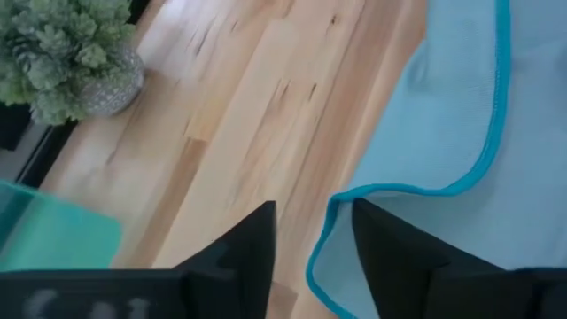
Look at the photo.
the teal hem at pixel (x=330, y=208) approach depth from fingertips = 84 mm
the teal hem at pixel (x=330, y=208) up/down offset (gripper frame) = down by 45 mm
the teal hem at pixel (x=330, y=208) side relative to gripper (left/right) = right
